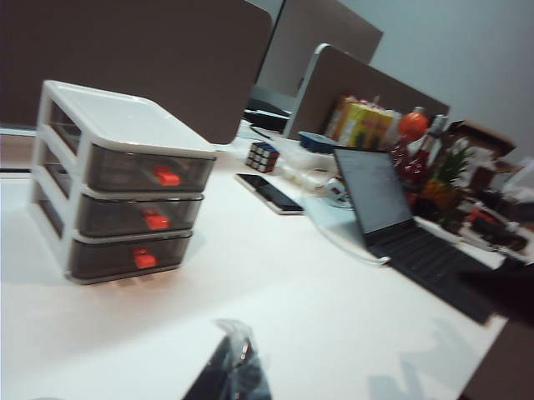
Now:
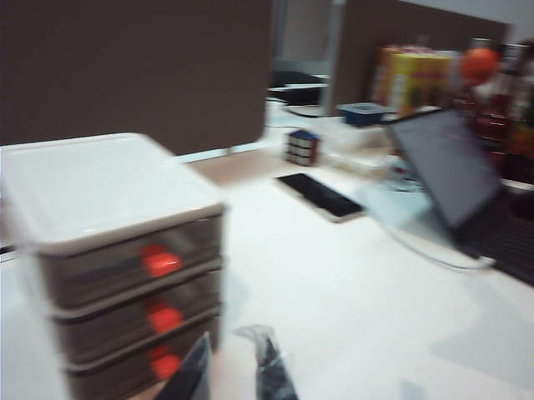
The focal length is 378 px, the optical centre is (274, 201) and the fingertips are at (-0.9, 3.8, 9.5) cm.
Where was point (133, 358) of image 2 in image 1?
[124, 248]
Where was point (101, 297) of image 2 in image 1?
[119, 190]
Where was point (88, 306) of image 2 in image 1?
[108, 193]
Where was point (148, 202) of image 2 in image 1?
[166, 138]
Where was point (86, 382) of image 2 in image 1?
[86, 255]
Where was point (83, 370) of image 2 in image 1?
[88, 243]
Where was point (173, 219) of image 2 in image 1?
[181, 152]
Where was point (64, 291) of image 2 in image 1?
[96, 176]
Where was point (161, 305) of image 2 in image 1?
[155, 213]
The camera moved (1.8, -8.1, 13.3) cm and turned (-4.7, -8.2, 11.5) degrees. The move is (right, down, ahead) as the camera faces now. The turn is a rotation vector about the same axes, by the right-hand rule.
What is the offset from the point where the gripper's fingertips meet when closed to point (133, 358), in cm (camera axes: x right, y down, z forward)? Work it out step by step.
In image 1: (124, 248)
Lens distortion: small
Without the rotation = (124, 248) rotated by (4.7, 8.2, -11.5) degrees = (193, 238)
Shift in y = 238 - 358 = -120 px
Pixels from centre = 238 - 201 = 37 px
Depth = (focal length * move down - pixels from centre * move ahead) / shift = (378 * (-8.1) - 37 * 13.3) / (-120) = (-3061.8 - 492.1) / (-120) = -3553.9 / (-120) = 29.6 cm
Right of the camera = (x - centre x) * depth / focal length = (133 - 274) * 29.6 / 378 = -11.0 cm
Down from the camera = (y - centre y) * depth / focal length = (358 - 201) * 29.6 / 378 = 12.3 cm
From the fingertips = (right, down, depth) - fingertips = (-11.0, 12.3, 29.6) - (-0.9, 3.8, 9.5) = (-10.1, 8.5, 20.1) cm
Between the fingers? no
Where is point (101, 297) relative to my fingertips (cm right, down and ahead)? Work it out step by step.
In image 1: (119, 190)
Lens distortion: small
Without the rotation = (119, 190) rotated by (4.7, 8.2, -11.5) degrees = (176, 185)
Shift in y = 185 - 297 = -112 px
Pixels from centre = 185 - 201 = -16 px
Depth = (focal length * move down - pixels from centre * move ahead) / shift = (378 * (-8.1) - (-16) * 13.3) / (-112) = (-3061.8 - (-212.8)) / (-112) = -2849 / (-112) = 25.4 cm
Right of the camera = (x - centre x) * depth / focal length = (101 - 274) * 25.4 / 378 = -11.6 cm
Down from the camera = (y - centre y) * depth / focal length = (297 - 201) * 25.4 / 378 = 6.5 cm
From the fingertips = (right, down, depth) - fingertips = (-11.6, 6.5, 25.4) - (-0.9, 3.8, 9.5) = (-10.7, 2.7, 15.9) cm
Between the fingers? no
